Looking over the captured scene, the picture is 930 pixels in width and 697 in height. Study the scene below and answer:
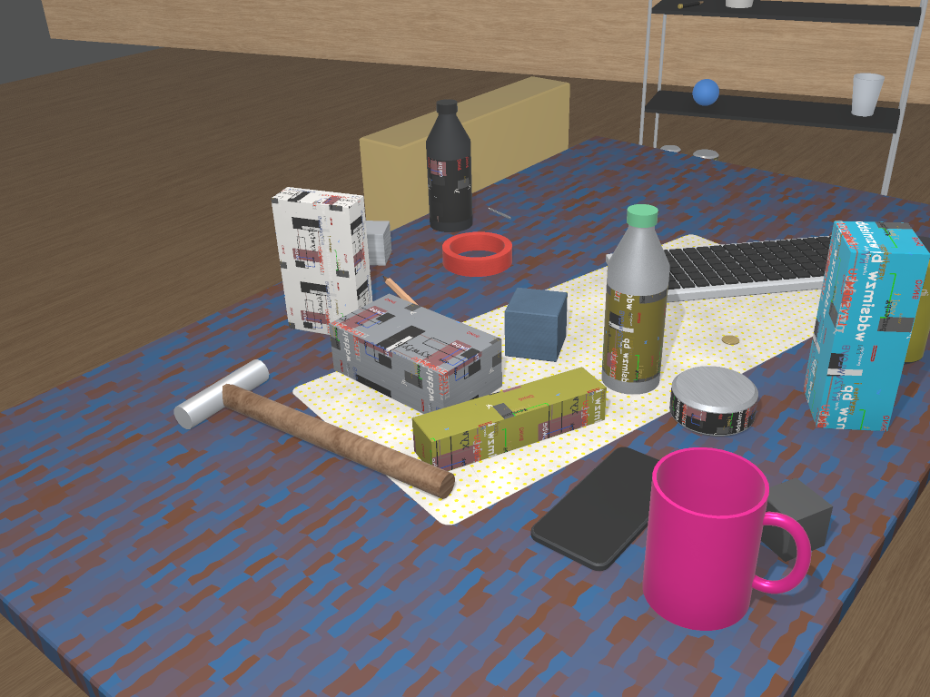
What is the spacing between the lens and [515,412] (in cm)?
90.0

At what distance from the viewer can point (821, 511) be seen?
2.502ft

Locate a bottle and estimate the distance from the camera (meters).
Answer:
(636, 306), 0.942 meters

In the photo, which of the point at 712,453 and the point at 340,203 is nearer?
the point at 712,453

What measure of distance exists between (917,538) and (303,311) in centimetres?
124.9

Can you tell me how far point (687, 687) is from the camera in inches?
26.25

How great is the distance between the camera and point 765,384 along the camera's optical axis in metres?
1.01

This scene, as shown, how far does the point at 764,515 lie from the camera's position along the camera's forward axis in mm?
682

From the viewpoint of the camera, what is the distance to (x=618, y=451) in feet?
2.94

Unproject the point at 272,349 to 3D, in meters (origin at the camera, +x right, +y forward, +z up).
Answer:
(-0.226, 1.100, -0.002)

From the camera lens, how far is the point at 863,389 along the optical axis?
2.971ft

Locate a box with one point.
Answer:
(864, 323)

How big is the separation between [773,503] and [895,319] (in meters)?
0.23

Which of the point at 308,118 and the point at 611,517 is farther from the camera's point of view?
the point at 308,118

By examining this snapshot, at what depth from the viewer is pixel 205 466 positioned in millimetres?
907

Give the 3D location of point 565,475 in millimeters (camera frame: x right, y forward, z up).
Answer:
(94, 881, -119)

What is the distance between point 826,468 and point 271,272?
7.019ft

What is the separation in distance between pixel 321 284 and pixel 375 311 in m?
0.09

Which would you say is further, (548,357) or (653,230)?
(548,357)
